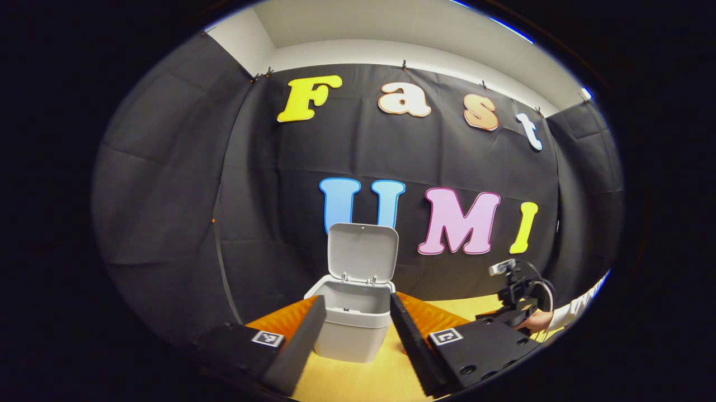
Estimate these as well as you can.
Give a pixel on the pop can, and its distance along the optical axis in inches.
I don't see a pop can.

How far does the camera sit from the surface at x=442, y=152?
roughly 25.9 in

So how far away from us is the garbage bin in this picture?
roughly 12.2 in

